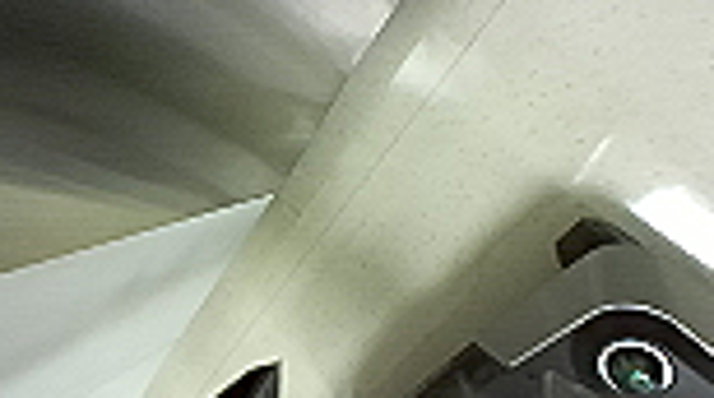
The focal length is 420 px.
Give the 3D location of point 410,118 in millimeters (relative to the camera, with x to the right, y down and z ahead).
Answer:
(93, -143, 742)

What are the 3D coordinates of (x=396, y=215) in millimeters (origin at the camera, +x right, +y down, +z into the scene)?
(73, 30, 782)

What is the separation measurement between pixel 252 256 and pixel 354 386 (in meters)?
0.361

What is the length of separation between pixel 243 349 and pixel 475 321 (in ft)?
1.912

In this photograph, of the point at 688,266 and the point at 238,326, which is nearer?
the point at 688,266

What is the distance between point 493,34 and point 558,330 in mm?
462

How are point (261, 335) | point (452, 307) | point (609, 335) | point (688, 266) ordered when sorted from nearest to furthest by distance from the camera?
point (609, 335) → point (688, 266) → point (452, 307) → point (261, 335)

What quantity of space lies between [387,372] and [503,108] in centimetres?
55.3

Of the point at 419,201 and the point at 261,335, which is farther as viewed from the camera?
the point at 261,335

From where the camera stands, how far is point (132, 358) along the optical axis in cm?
83.5

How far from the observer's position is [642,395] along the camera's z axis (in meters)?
0.394

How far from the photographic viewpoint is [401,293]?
803mm

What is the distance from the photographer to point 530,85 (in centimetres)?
65.6

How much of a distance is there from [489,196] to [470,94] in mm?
172

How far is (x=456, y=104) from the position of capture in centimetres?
70.6

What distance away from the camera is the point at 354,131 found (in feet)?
2.586

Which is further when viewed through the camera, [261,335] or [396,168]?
[261,335]

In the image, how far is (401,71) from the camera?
734 millimetres

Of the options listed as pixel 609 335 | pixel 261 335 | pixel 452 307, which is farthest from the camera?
pixel 261 335

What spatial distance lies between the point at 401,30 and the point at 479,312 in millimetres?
511

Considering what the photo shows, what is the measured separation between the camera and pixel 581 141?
0.637 m

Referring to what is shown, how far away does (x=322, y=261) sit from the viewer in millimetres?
868

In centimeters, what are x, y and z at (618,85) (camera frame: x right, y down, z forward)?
(37.3, -16.2, 60.8)
